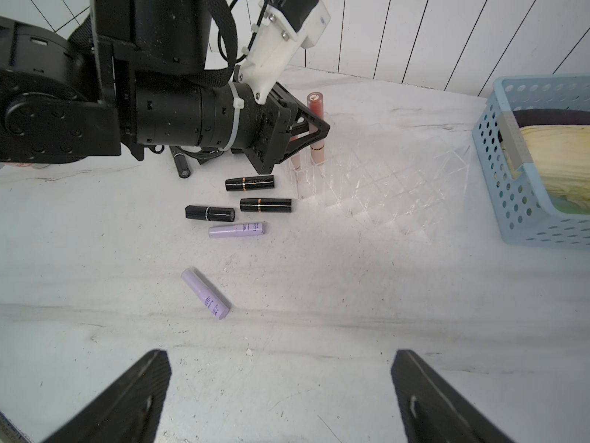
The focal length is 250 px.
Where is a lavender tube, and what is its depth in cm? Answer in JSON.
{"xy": [208, 297], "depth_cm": 32.0}
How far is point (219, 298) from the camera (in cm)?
33.4
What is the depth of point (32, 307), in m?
0.361
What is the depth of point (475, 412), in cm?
6.7
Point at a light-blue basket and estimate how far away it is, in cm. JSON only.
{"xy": [532, 223], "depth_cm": 27.4}
